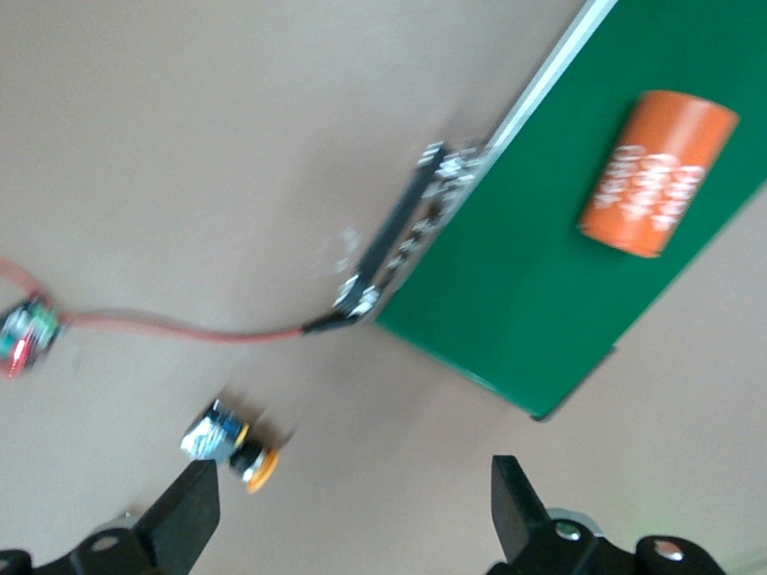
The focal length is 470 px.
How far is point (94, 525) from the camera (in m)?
0.452
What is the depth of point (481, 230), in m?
0.283
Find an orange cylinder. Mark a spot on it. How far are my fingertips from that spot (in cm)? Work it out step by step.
Where the fingertips would meet: at (358, 468), depth ~ 16.4 cm
Orange cylinder: at (672, 140), depth ~ 24.8 cm
Forward = object depth - fingertip depth = 24.8 - 16.4 = 8.4 cm
Right of the fingertips ~ 16.4 cm
Down from the fingertips ~ -14.4 cm
Distance = sqrt(forward**2 + right**2 + down**2) = sqrt(8.4**2 + 16.4**2 + (-14.4)**2) = 23.4 cm
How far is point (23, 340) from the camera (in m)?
0.360
